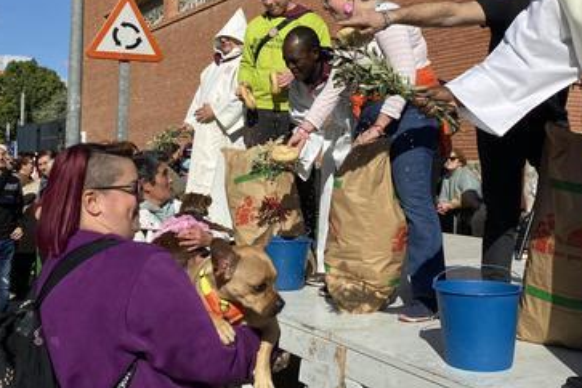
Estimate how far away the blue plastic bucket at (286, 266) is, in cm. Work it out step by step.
Opposite edges: (287, 236), (287, 292)
True size: about 33.1 cm
Size in the image = 292 - 236 = 56 px
Focal length: about 770 px
Depth = focal length * true size / size in the image = 770 * 33.1 / 56 = 455.1 cm
